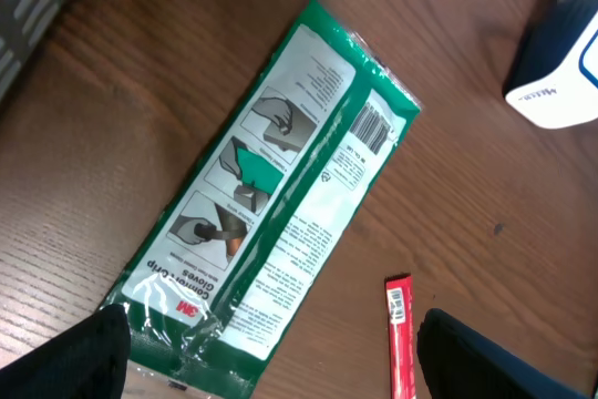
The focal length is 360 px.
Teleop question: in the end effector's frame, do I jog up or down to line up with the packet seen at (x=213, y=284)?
Down
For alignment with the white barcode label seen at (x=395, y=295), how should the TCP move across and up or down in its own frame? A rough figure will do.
Right 11 cm and down 16 cm
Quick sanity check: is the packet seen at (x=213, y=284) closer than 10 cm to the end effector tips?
No
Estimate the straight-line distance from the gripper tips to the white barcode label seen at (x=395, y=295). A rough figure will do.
28 cm
